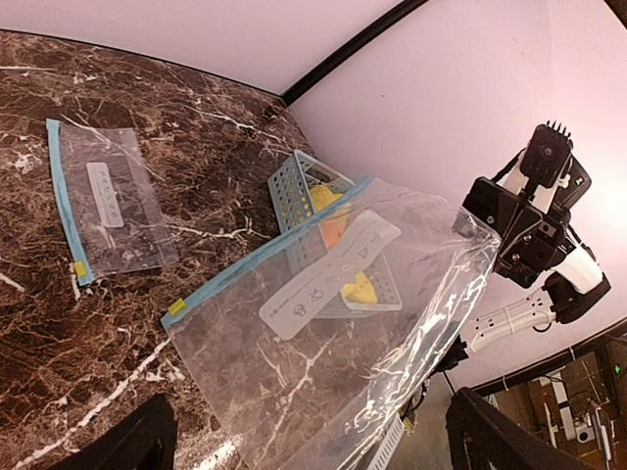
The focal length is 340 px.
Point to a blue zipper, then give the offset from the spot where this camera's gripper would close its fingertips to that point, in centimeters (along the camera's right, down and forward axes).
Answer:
(65, 207), offset (-24.8, -8.4, 19.1)

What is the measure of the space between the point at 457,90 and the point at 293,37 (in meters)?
0.428

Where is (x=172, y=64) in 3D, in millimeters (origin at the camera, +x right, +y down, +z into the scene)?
(-268, -350, 585)

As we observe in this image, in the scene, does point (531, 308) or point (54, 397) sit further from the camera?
point (531, 308)

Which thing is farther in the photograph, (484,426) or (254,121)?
(254,121)

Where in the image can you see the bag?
[333,363]

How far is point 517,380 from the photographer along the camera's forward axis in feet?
2.371

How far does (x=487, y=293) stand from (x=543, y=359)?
253 mm

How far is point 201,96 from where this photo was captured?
0.584 meters

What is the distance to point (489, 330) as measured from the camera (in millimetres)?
559

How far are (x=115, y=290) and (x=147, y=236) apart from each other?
83mm

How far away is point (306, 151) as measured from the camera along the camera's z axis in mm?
829

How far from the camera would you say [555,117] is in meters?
0.620

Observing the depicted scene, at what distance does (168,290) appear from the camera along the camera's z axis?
0.349 m

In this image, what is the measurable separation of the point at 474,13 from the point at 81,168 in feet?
3.067

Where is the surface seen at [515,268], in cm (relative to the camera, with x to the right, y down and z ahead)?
(19.4, 3.0, 26.7)

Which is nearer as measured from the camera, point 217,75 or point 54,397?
point 54,397

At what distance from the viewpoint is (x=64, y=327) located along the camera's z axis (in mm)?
238

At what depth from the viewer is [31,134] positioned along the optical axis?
0.918ft
